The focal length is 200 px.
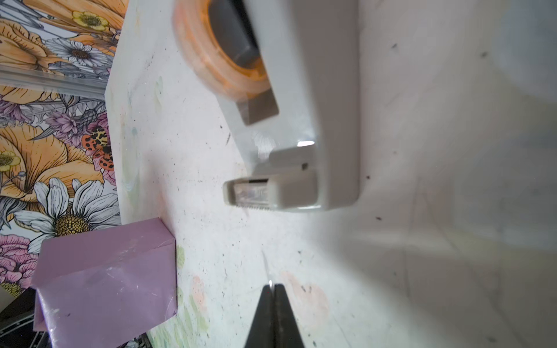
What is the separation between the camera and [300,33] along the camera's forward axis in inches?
2.37

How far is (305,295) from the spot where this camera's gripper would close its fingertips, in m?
0.036

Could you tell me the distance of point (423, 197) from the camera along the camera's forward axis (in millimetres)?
73

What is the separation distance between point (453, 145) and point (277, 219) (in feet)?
0.306

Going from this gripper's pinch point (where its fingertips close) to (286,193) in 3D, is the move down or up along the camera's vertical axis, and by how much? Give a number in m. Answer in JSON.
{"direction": "up", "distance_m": 0.047}

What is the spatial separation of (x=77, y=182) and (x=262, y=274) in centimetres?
85.6

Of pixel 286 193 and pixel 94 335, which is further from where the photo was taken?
pixel 94 335

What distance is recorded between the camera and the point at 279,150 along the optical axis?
0.264 ft

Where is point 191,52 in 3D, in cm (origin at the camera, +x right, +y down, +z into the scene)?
(-2.8, -4.2, 6.7)

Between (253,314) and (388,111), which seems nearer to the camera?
(388,111)

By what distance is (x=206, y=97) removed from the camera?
0.591ft

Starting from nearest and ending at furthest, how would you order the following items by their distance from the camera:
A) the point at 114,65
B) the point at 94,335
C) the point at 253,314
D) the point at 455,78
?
the point at 455,78 → the point at 253,314 → the point at 94,335 → the point at 114,65

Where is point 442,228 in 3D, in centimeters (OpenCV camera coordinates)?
(6.1, 1.5, 7.0)

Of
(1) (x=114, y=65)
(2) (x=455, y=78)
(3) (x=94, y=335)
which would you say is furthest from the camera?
(1) (x=114, y=65)

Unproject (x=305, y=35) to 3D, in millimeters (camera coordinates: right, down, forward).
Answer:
(10, -44, 61)

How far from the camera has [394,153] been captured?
0.256 feet

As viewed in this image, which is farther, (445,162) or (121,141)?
(121,141)

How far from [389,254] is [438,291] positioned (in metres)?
0.019

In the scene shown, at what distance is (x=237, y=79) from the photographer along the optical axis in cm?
7.1

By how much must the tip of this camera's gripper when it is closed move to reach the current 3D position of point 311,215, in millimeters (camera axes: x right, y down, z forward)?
(23, -34, 16)

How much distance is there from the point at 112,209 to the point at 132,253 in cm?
65.3

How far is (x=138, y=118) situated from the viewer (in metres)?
0.368

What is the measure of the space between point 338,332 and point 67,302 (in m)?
0.285

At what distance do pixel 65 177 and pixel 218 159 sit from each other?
80.8 cm

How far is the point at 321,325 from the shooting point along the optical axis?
0.372 feet

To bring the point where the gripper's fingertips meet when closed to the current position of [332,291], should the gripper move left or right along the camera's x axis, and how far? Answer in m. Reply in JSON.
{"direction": "right", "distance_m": 0.033}

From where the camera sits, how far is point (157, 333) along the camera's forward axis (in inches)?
17.97
